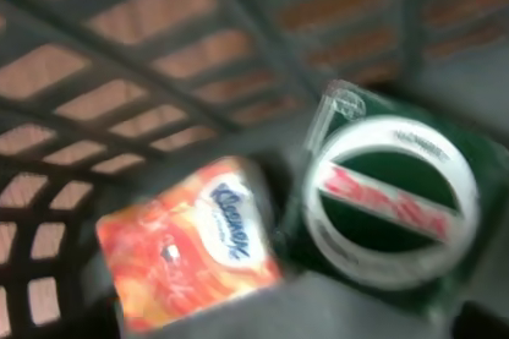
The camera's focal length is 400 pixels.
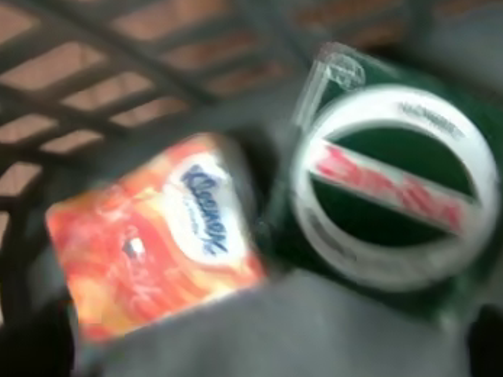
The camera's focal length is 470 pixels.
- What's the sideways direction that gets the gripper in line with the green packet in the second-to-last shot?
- right
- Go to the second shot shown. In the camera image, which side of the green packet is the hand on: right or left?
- left
